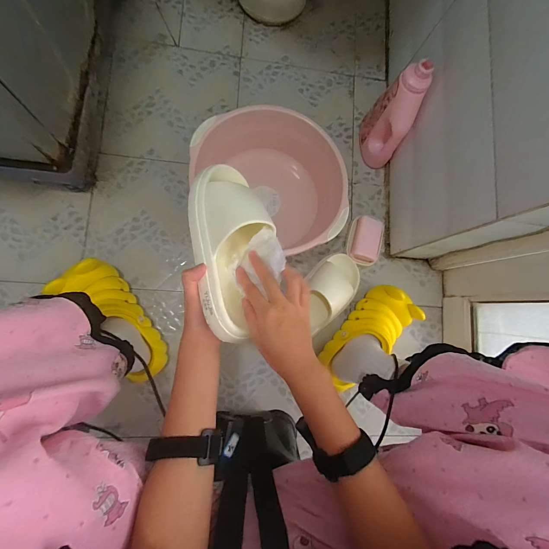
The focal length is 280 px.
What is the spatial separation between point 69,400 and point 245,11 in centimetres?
91.1

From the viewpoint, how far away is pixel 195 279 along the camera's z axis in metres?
0.366

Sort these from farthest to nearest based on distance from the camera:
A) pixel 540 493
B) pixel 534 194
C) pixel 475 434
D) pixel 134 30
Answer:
1. pixel 134 30
2. pixel 534 194
3. pixel 475 434
4. pixel 540 493

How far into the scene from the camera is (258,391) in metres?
0.626

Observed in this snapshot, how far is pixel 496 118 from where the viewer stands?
42.2cm

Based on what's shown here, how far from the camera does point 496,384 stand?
34.0cm

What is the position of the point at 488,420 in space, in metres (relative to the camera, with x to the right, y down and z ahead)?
(0.244, 0.166, 0.324)

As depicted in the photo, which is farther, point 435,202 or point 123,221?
point 123,221

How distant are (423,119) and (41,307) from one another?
2.422ft

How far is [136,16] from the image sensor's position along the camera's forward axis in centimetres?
67.1

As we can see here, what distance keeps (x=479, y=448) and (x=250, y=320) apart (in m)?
0.282

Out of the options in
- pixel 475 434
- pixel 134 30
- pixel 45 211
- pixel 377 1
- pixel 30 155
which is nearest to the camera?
pixel 475 434

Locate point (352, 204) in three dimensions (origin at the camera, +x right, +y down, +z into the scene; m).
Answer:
(0.196, -0.176, 0.714)

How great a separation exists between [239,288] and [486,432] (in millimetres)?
333

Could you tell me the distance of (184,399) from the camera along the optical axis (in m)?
0.341

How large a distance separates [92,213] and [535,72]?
78.2cm

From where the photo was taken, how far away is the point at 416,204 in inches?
23.76

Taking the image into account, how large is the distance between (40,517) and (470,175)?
2.139 ft

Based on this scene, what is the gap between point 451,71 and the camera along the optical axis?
523 millimetres

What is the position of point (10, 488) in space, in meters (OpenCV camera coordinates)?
(-0.184, 0.150, 0.199)

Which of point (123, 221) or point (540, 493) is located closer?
point (540, 493)

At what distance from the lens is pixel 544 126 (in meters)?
0.353

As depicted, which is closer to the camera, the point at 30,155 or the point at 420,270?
the point at 30,155
